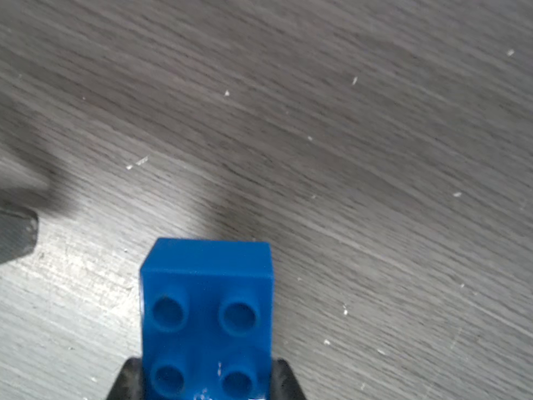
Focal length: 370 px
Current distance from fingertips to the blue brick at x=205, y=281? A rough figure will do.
roughly 3 cm
